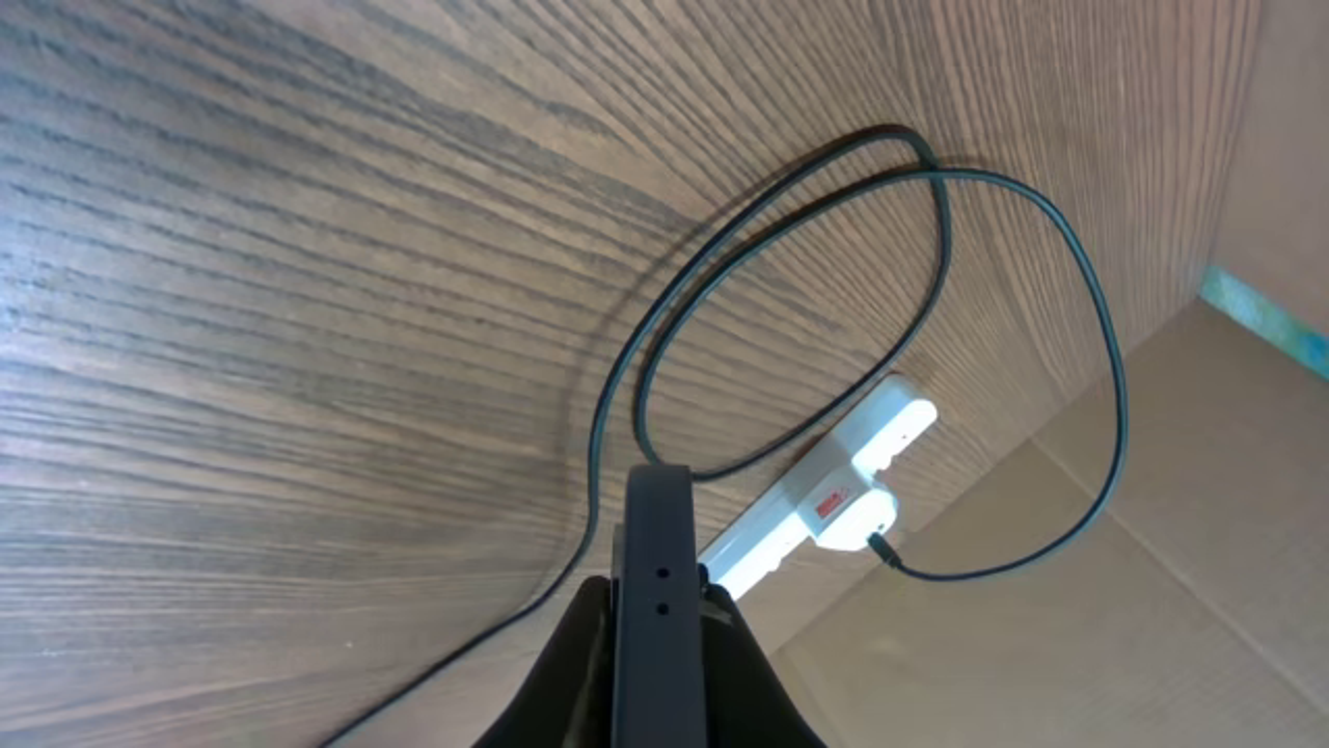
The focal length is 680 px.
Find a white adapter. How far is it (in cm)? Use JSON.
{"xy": [827, 501], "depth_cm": 40.8}
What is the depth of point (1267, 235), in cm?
51.0
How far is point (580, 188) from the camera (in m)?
0.205
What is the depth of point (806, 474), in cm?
42.7
